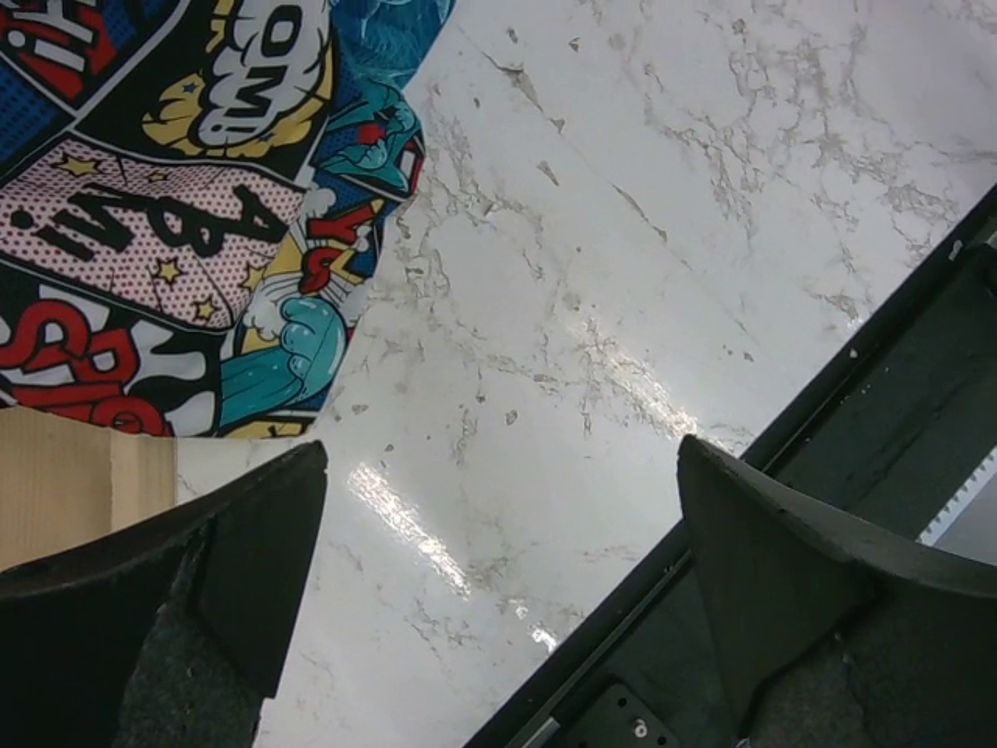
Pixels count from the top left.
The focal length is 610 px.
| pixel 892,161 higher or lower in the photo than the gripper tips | higher |
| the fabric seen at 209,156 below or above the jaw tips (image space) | above |
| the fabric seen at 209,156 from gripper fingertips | 24 centimeters |
